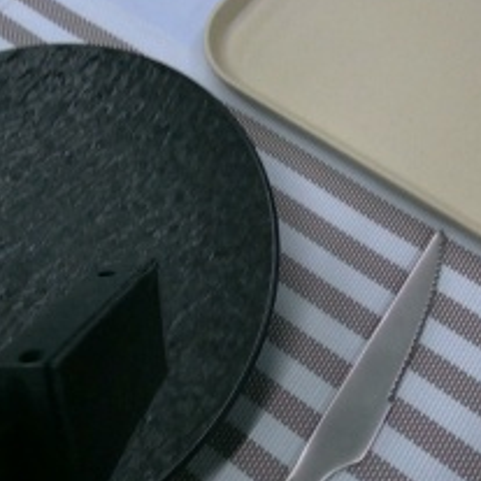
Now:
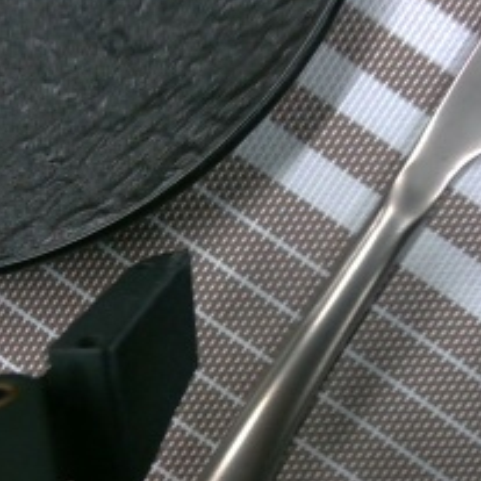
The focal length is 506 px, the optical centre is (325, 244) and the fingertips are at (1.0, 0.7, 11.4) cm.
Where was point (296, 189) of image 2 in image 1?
out of view
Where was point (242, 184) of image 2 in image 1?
out of view
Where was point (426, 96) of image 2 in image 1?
[305, 429]
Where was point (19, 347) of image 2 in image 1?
out of view
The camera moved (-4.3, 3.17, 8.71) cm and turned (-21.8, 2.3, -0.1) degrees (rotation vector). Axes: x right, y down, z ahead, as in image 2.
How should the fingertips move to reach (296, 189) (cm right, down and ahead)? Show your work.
Same point in image 1: out of view, so can't triangulate
Depth by eye ~ 13.2 cm
Right of the camera = (x - centre x) * depth / focal length = (296 - 325) * 13.2 / 506 = -0.8 cm
Down from the camera = (y - centre y) * depth / focal length = (189 - 244) * 13.2 / 506 = -1.4 cm
Offset = (right, down, depth) - fingertips = (-0.8, -1.4, 13.2) - (1.0, 0.7, 11.4) = (-1.8, -2.1, 1.8) cm
Would closing now pinch that exact spot? no
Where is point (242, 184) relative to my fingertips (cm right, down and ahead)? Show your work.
Same point in image 1: out of view, so can't triangulate
Depth by eye ~ 13.1 cm
Right of the camera = (x - centre x) * depth / focal length = (242 - 325) * 13.1 / 506 = -2.1 cm
Down from the camera = (y - centre y) * depth / focal length = (184 - 244) * 13.1 / 506 = -1.6 cm
Offset = (right, down, depth) - fingertips = (-2.1, -1.6, 13.1) - (1.0, 0.7, 11.4) = (-3.1, -2.3, 1.7) cm
Would closing now pinch that exact spot? no
